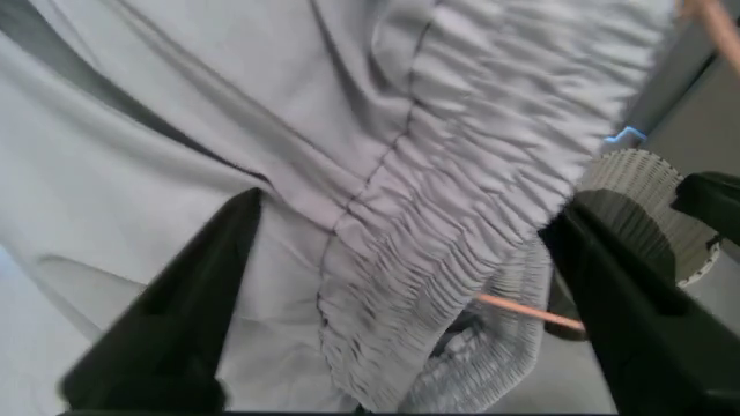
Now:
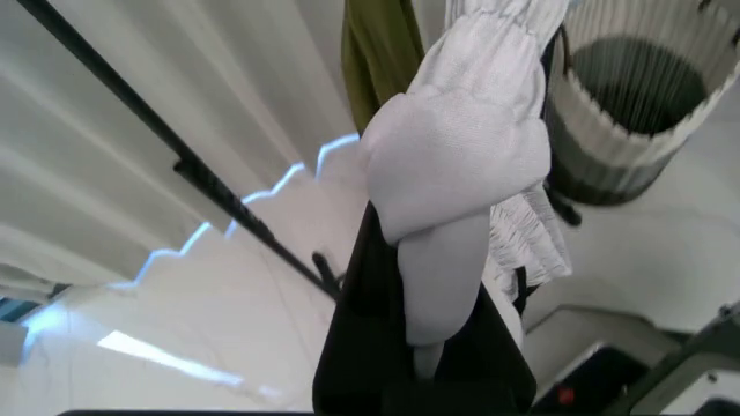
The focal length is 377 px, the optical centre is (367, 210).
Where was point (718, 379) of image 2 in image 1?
out of view
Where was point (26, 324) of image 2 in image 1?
out of view
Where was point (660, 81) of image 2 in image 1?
[642, 246]
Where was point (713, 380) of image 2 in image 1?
out of view
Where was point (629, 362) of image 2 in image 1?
out of view
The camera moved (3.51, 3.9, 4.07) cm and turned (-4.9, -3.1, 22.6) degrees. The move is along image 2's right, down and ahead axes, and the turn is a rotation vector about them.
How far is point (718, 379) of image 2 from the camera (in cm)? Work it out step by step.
In image 1: out of view, so can't triangulate
Estimated depth: about 33.9 cm
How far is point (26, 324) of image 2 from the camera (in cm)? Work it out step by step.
In image 1: out of view, so can't triangulate
Estimated depth: about 147.3 cm
